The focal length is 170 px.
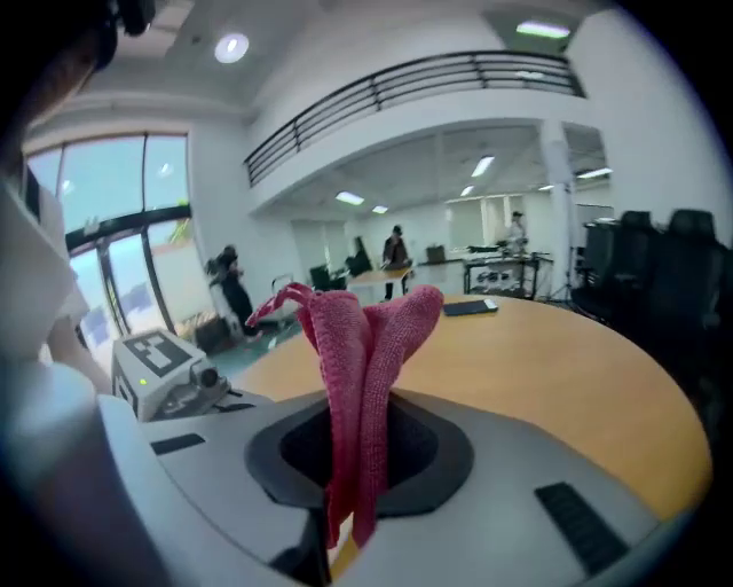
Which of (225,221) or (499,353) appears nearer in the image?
(499,353)

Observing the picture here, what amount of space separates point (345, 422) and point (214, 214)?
12.363 ft

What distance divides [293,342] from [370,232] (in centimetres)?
540.1

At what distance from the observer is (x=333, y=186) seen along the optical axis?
316.0 centimetres

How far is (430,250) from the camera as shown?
500.1cm

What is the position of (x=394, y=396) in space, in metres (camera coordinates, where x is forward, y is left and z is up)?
(0.090, -0.017, -0.055)

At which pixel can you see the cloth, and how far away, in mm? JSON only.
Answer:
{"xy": [363, 355], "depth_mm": 94}

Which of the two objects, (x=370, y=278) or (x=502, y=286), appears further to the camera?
(x=370, y=278)

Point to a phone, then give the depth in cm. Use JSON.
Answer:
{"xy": [469, 305], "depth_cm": 50.3}

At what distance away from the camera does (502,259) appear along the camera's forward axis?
1.935 m

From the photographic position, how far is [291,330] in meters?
2.813

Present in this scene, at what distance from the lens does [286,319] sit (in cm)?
311.6

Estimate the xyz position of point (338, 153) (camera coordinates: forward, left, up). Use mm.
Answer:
(2001, 358, 2054)

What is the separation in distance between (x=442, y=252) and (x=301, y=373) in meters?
5.417

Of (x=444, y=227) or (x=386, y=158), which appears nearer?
(x=386, y=158)

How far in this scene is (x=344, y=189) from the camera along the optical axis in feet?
11.266

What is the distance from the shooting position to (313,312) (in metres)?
0.095

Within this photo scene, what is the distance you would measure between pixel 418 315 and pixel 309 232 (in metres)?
4.851

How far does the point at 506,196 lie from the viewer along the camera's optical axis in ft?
12.135
